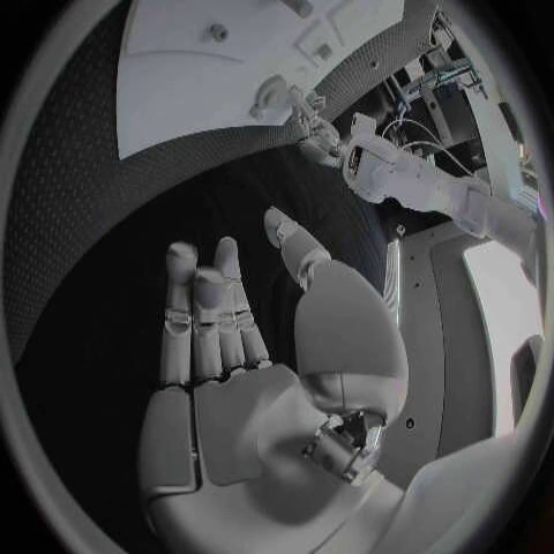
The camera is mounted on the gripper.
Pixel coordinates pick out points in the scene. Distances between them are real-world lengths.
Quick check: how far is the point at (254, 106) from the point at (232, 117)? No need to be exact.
45 mm
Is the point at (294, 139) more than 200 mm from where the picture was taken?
yes
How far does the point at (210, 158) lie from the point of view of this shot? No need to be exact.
283 mm
